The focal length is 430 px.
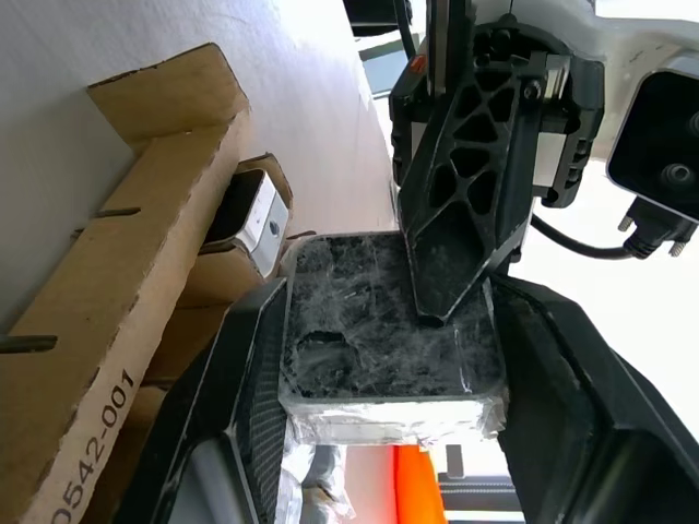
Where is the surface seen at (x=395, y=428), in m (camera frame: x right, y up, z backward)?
(0.010, -0.032, -0.084)

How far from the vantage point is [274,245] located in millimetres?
151

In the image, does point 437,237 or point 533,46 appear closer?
point 437,237

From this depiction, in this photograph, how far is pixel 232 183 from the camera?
15.1 centimetres

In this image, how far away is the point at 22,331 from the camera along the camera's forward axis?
0.10m

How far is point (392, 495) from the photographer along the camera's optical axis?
1.394ft

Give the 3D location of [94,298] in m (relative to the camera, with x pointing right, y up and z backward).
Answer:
(-0.059, -0.009, -0.102)

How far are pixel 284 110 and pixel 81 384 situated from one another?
0.814ft

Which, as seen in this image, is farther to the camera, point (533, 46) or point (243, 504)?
point (533, 46)

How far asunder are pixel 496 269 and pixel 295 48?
31.3 centimetres

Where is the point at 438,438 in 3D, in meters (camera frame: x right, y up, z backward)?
(0.019, -0.035, -0.086)

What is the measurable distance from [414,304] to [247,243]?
0.209 ft

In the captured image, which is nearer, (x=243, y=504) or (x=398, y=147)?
(x=243, y=504)

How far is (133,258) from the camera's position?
11.1cm

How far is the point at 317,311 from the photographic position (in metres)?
0.09

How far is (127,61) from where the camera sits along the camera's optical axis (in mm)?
162

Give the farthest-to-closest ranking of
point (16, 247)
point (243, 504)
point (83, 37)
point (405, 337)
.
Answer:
point (83, 37) → point (16, 247) → point (405, 337) → point (243, 504)

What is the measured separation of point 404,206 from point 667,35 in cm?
9.0

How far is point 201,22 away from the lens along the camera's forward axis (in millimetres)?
216

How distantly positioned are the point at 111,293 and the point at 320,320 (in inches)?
2.04

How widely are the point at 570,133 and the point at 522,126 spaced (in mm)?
25

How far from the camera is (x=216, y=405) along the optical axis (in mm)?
62

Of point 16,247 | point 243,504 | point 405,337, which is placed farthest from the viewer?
point 16,247
